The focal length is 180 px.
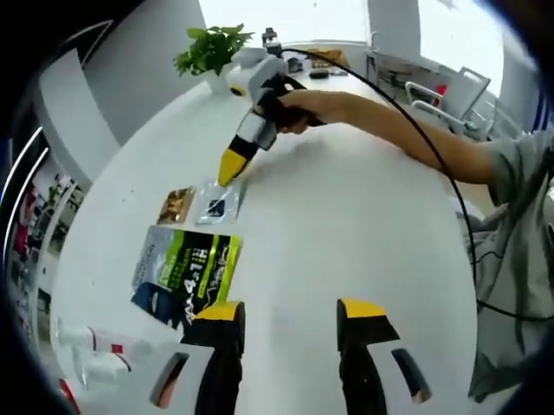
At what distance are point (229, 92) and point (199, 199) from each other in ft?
1.912

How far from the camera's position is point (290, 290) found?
0.519ft

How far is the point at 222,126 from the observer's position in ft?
1.231

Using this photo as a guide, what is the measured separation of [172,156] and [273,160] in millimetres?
263

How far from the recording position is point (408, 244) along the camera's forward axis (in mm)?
161

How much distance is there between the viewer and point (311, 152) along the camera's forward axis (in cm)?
26.2

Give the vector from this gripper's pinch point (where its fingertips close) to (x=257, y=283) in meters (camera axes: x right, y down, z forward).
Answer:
(-0.025, 0.011, 0.043)

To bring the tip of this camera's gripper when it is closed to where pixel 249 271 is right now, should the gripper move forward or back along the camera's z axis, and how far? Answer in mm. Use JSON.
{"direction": "forward", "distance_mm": 50}

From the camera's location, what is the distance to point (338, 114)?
0.221 m

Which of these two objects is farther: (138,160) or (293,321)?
(138,160)

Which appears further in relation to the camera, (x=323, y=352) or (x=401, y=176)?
(x=401, y=176)

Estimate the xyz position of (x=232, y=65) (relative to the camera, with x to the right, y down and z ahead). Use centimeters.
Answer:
(-21.6, -61.9, 52.2)

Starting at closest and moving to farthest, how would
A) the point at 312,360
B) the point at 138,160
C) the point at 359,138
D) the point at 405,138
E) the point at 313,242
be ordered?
the point at 312,360 < the point at 313,242 < the point at 405,138 < the point at 359,138 < the point at 138,160

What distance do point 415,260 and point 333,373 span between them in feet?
0.434

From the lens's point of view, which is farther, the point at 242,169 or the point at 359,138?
the point at 359,138

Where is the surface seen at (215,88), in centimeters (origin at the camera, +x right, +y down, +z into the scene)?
(-30.5, -55.9, 59.9)

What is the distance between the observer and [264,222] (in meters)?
0.205

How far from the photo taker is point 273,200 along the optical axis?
22.1cm

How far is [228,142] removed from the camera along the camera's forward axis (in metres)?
0.324

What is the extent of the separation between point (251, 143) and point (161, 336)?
25.2cm

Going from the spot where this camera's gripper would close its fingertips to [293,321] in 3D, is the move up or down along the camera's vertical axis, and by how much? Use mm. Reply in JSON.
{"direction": "down", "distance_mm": 39}

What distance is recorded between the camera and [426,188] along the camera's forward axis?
19.4 centimetres

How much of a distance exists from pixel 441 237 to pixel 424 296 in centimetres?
7.4

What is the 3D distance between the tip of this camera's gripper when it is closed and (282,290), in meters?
0.038

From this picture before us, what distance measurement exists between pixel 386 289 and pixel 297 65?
2.870ft

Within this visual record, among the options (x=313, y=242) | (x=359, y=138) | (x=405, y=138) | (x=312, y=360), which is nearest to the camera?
(x=312, y=360)

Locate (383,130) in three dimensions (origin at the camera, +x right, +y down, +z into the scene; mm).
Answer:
(140, -127, 217)
